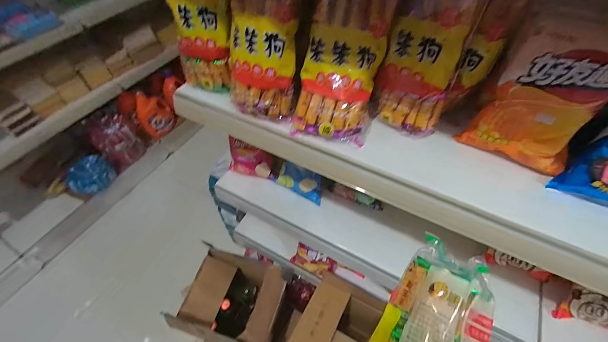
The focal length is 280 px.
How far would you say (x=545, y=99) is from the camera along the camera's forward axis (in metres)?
0.395

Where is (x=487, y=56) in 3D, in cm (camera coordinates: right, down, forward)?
(28.8, -17.9, 44.6)

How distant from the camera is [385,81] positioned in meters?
0.487

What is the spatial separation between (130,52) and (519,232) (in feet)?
5.321

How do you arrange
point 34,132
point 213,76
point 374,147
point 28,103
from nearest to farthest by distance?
1. point 213,76
2. point 374,147
3. point 28,103
4. point 34,132

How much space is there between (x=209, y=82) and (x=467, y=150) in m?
0.543

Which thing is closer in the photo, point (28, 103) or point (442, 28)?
point (442, 28)

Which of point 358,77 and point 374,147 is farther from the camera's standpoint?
point 374,147

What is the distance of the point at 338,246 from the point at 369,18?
814 mm

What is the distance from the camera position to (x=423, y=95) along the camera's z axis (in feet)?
1.517

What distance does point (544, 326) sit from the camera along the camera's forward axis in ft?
2.121

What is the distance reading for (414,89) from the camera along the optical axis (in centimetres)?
46.3

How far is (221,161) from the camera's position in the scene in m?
1.090

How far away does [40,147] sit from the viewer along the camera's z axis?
47.92 inches

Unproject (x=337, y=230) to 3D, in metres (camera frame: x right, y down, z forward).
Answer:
(0.122, 0.219, 1.043)

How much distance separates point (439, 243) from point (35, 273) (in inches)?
71.34

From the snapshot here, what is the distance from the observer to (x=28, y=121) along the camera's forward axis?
3.508ft

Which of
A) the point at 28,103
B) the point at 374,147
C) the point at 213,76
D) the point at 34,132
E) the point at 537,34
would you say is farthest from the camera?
the point at 34,132

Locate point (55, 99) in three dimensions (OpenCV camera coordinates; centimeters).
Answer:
(-97.7, -28.0, 112.0)

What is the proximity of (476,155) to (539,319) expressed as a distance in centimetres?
40.1

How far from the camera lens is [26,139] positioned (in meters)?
1.128

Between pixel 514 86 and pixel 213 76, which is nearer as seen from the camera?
pixel 514 86

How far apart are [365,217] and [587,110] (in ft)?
2.355
